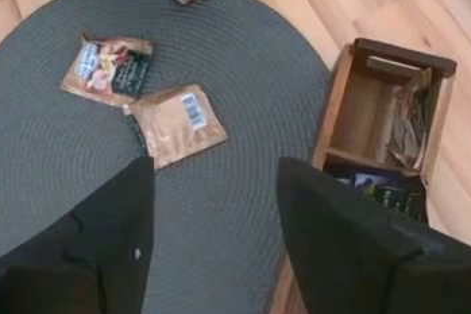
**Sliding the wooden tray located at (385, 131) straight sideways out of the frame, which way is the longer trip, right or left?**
left

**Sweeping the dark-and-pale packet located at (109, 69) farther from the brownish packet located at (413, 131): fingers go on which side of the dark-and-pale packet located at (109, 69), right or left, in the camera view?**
right

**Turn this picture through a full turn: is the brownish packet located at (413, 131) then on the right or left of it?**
right

